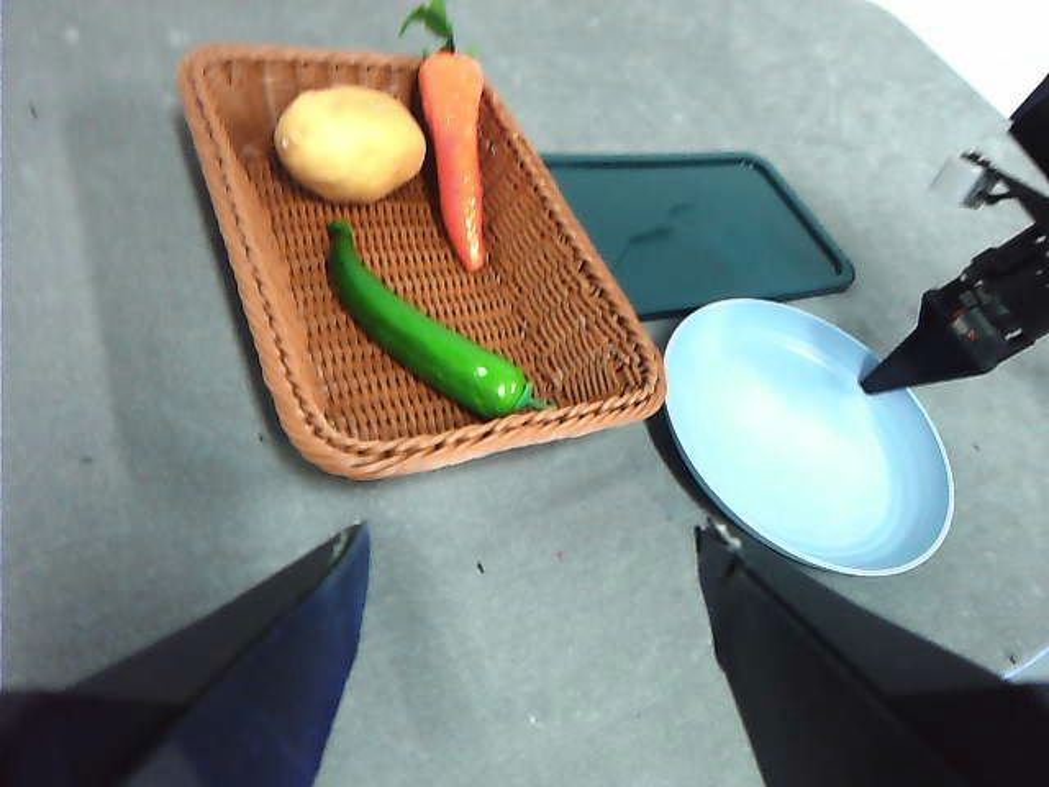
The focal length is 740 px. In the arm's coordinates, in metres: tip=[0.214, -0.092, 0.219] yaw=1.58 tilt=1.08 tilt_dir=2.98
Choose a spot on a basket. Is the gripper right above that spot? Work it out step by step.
Basket: at (245, 272)
Spot straight below the gripper: below the image
Gap right in the image ≈ -0.094 m
Gap up in the image ≈ 0.195 m
Image right, in the arm's axes = (cos(yaw), sin(yaw)) = (cos(1.58), sin(1.58)) = (-0.009, 1.000)
Image up, in the arm's axes = (-sin(yaw), cos(yaw)) = (-1.000, -0.009)
Move = gap right · image right + gap up · image up = -0.094 · (-0.009, 1.000) + 0.195 · (-1.000, -0.009) = (-0.194, -0.096) m
Target = tip + move = (0.214, -0.092) + (-0.194, -0.096) = (0.020, -0.188) m
Length of the move = √((-0.194)² + (-0.096)²) = 0.216 m
Lined up (within 0.02 m)? 0.216 ≥ 0.02, so no
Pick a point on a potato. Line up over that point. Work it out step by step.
Potato: at (351, 143)
Spot straight below the gripper: below the image
Gap right in the image ≈ -0.063 m
Gap up in the image ≈ 0.303 m
Image right, in the arm's axes = (cos(yaw), sin(yaw)) = (cos(1.58), sin(1.58)) = (-0.009, 1.000)
Image up, in the arm's axes = (-sin(yaw), cos(yaw)) = (-1.000, -0.009)
Move = gap right · image right + gap up · image up = -0.063 · (-0.009, 1.000) + 0.303 · (-1.000, -0.009) = (-0.302, -0.066) m
Target = tip + move = (0.214, -0.092) + (-0.302, -0.066) = (-0.088, -0.158) m
Length of the move = √((-0.302)² + (-0.066)²) = 0.309 m
Lined up before the move (within 0.02 m)? 0.309 ≥ 0.02, so no
